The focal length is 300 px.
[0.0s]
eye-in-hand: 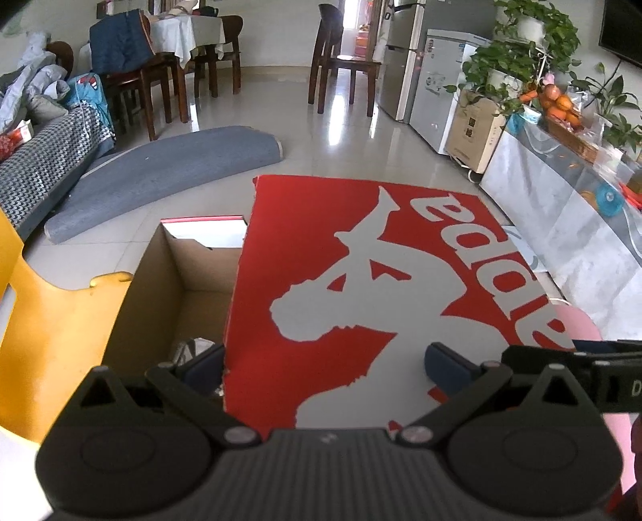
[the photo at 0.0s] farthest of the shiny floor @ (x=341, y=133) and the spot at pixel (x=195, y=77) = spot at pixel (x=195, y=77)
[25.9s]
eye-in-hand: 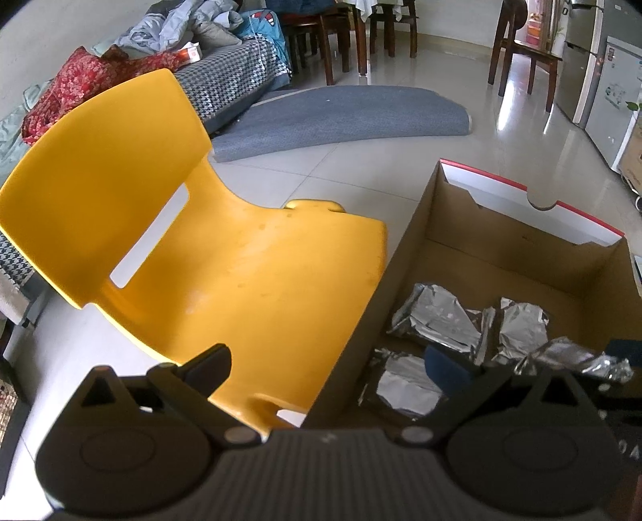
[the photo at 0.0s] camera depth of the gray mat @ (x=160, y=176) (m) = 0.9
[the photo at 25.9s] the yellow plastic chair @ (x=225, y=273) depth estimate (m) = 0.4
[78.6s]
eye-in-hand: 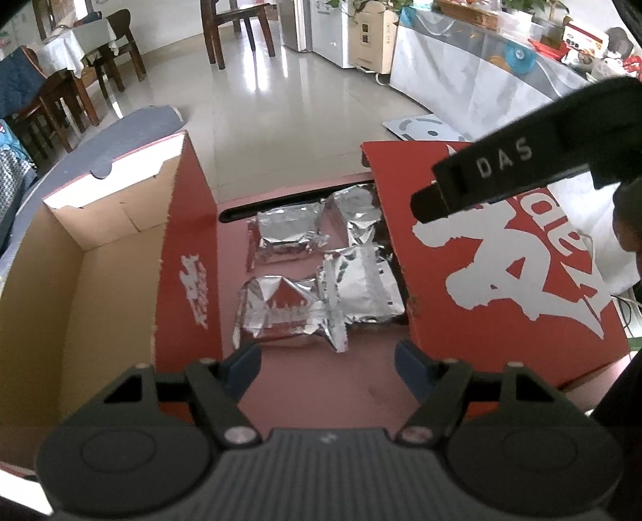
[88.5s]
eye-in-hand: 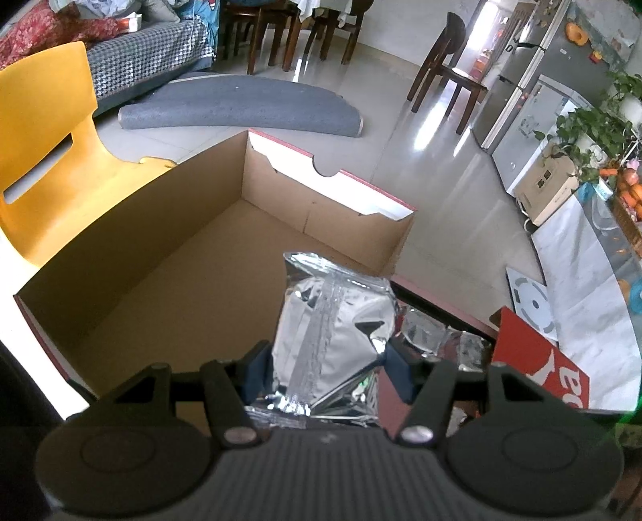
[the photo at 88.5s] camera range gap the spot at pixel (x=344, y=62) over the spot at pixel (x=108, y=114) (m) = 1.3
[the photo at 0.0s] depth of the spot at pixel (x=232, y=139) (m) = 1.1
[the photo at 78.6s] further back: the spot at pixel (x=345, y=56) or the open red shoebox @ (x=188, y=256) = spot at pixel (x=345, y=56)
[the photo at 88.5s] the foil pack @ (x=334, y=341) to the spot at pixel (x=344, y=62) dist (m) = 2.9
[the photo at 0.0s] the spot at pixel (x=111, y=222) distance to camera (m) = 0.8
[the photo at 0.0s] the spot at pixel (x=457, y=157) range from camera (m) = 1.3
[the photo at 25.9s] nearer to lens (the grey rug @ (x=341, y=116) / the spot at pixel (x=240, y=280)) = spot at pixel (x=240, y=280)
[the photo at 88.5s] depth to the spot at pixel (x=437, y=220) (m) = 1.0
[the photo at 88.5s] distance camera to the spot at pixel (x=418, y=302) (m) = 0.4
